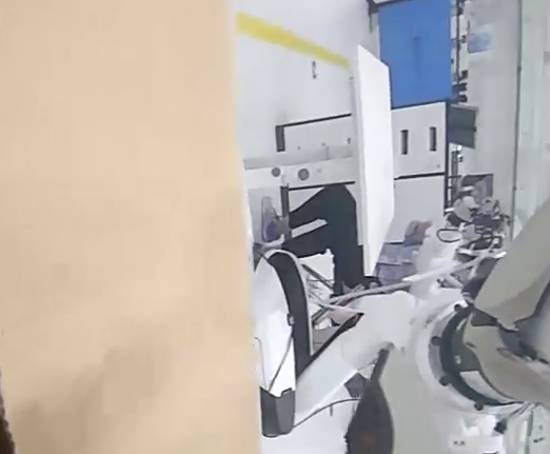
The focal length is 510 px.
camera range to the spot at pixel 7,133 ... 8.7 centimeters
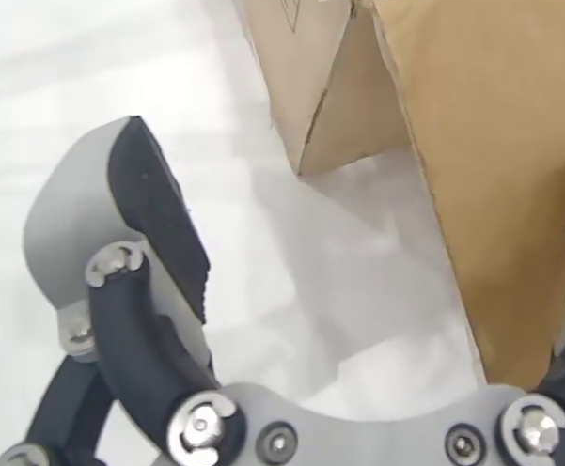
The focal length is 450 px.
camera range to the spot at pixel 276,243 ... 25.7 centimeters
